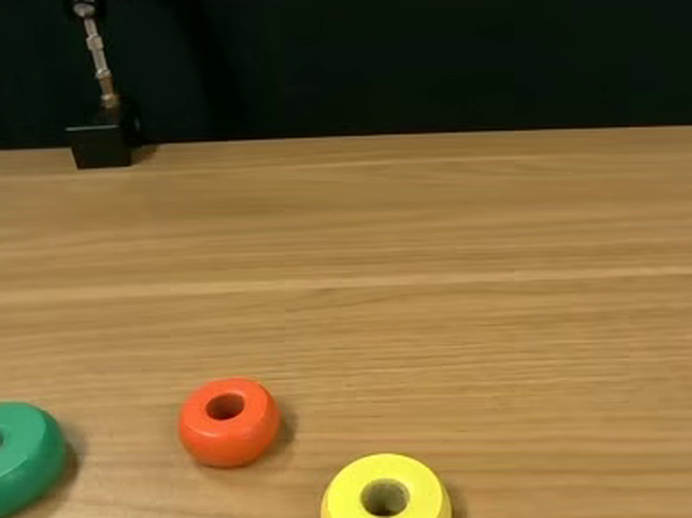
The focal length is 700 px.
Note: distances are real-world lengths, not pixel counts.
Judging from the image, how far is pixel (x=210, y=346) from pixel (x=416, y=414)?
Pixel (x=416, y=414) lies at a distance from pixel (x=210, y=346) of about 121 mm.
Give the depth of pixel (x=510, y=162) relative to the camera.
The camera sees pixel (x=510, y=162) at a depth of 550 mm.
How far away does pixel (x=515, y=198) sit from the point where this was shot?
Looking through the camera, pixel (x=515, y=198) is about 497 mm away.
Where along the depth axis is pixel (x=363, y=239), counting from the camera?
Pixel (x=363, y=239) has a depth from the camera of 460 mm.
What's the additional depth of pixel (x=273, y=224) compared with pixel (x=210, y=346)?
Depth-wise, pixel (x=273, y=224) exceeds pixel (x=210, y=346) by 113 mm.
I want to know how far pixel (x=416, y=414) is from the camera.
Pixel (x=416, y=414) has a depth from the camera of 317 mm.
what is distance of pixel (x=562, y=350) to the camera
In camera coordinates, pixel (x=562, y=350) has a depth of 350 mm.
